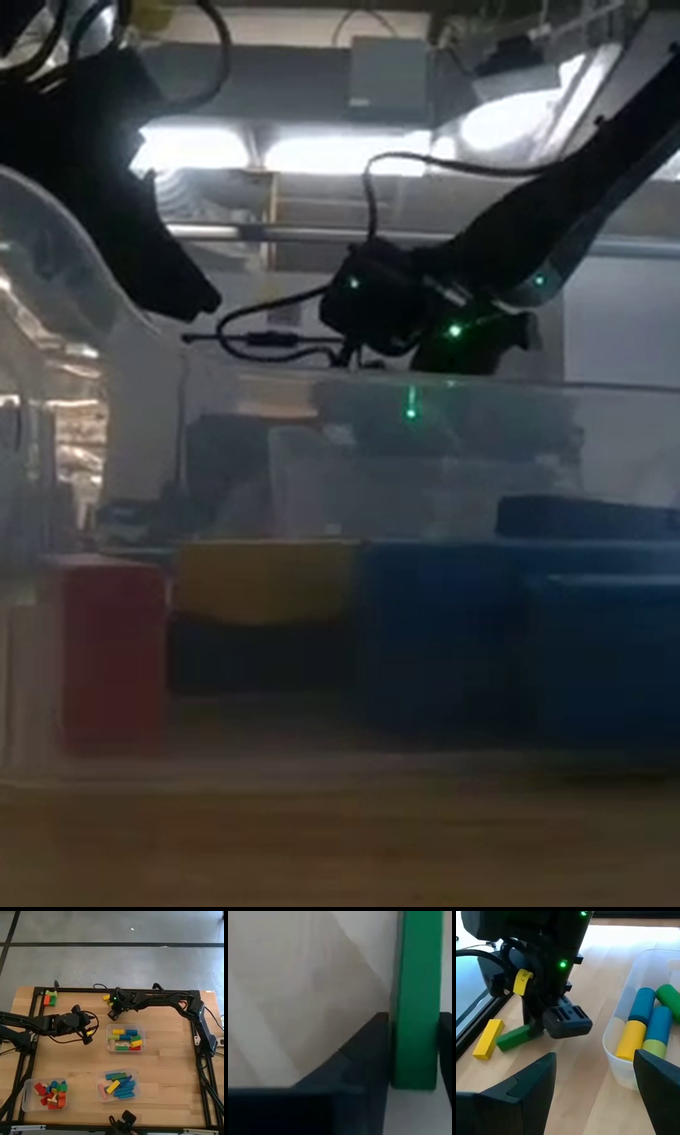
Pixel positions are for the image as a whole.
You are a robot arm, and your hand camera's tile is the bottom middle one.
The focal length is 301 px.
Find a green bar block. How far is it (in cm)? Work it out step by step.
Location: (420, 981)
Edge pixels: (393, 982), (440, 984)
Size in the image = √((440 − 393)² + (984 − 982)²) = 47 px
Actual size ≈ 1.6 cm
Distance = focal length × actual size ÷ size in the image = 301 × 1.6 ÷ 47 = 10.2 cm
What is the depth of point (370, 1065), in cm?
7.0
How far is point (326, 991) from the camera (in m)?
0.124
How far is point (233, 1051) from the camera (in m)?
0.117
